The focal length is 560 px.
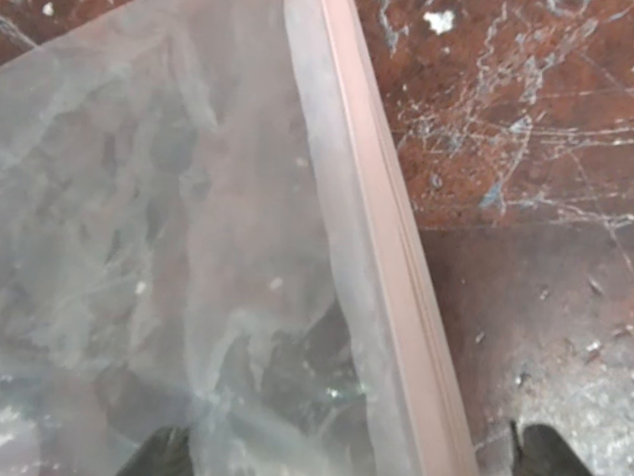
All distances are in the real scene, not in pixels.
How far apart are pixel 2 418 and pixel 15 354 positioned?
13mm

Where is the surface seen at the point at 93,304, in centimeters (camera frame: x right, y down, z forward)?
(-4.7, 1.2, 12.7)

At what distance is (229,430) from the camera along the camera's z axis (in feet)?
0.41

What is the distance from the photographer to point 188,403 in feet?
0.41

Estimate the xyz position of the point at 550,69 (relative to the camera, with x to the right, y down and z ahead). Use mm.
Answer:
(50, -33, 113)

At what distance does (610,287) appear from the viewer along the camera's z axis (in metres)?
0.12

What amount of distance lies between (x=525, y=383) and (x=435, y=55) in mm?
69

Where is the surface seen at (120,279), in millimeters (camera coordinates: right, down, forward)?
(-41, 7, 125)

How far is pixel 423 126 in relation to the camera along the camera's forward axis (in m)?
0.12

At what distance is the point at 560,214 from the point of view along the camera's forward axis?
0.12 m

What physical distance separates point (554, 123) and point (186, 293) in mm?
85

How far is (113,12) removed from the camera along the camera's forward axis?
119 millimetres

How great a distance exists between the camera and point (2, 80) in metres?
0.13

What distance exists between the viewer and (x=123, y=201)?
123 millimetres

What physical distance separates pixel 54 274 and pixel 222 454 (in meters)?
0.05

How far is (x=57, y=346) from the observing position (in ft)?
0.42

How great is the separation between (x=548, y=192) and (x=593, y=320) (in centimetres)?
2.7

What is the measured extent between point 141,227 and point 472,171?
7.1 centimetres
